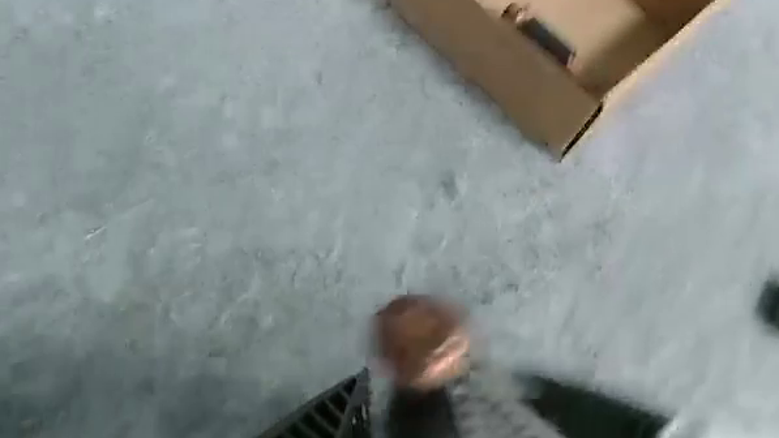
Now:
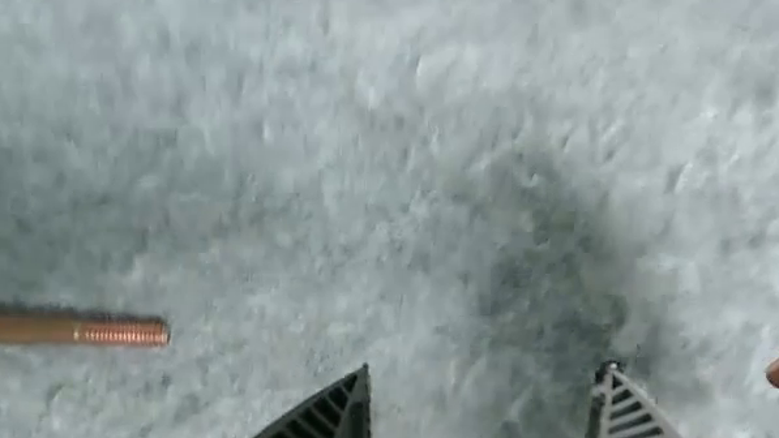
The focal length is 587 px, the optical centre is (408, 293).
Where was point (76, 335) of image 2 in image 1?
out of view
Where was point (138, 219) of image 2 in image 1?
out of view
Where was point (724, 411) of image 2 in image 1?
out of view
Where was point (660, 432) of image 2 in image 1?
on the gripper
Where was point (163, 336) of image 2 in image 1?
out of view
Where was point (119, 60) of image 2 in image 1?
out of view
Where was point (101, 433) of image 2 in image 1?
out of view
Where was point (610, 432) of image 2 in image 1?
on the gripper
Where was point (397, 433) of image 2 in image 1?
out of view
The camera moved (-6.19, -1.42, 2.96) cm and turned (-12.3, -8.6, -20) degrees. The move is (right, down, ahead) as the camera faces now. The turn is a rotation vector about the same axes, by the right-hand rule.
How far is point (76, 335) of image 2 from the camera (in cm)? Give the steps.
Match in image 1: out of view, so can't triangulate
Depth ≈ 21.4 cm
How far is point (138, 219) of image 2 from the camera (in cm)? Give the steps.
Match in image 1: out of view, so can't triangulate
Depth ≈ 22.4 cm
